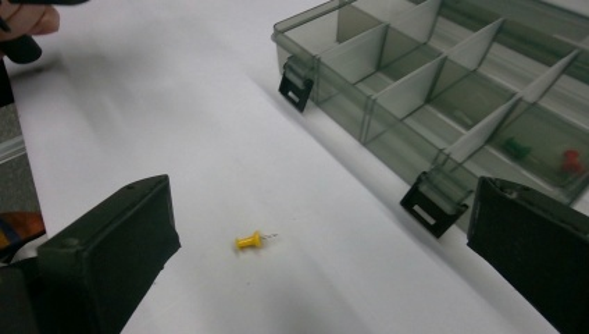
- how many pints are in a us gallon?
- there are 8 us pints in a us gallon.
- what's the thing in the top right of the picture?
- a clear plastic compartment box
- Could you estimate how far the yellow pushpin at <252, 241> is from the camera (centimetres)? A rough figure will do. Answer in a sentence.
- Its depth is about 16cm.
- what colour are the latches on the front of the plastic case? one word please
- black
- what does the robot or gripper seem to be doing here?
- it looks like it's picking up a pushpin, probably to sort it into the compartment box.
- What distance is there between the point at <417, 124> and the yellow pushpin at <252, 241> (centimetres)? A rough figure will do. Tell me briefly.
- Approximately 14cm.
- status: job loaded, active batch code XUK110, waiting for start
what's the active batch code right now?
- the active batch code is XUK110.
